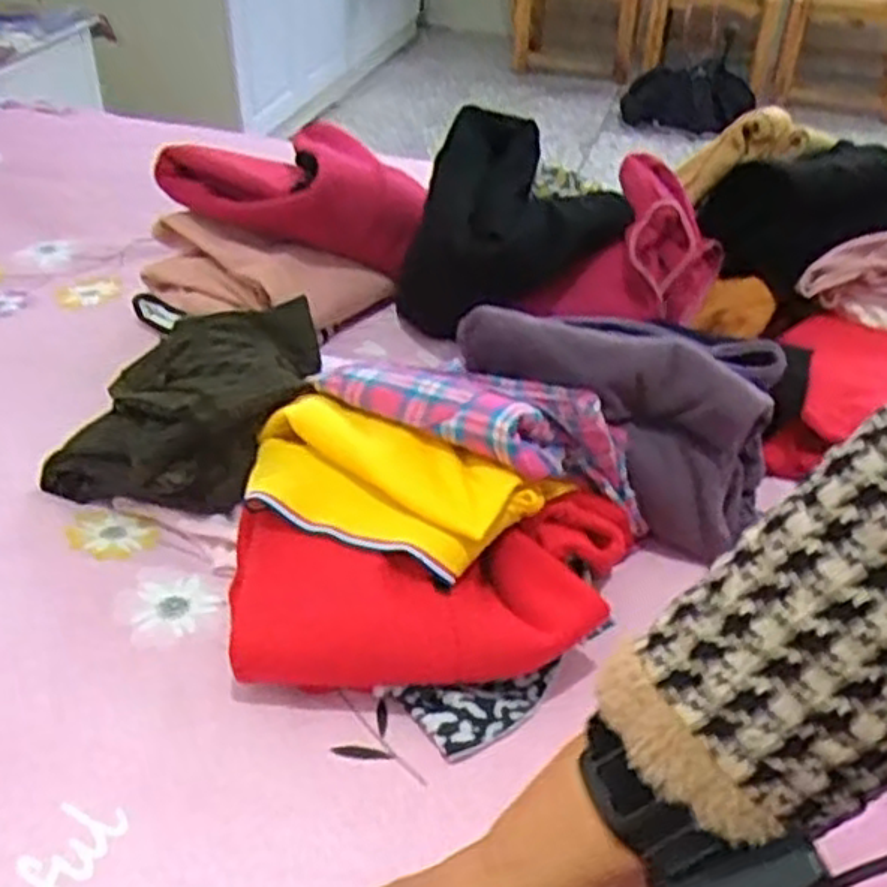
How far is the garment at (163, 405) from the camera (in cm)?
71.6
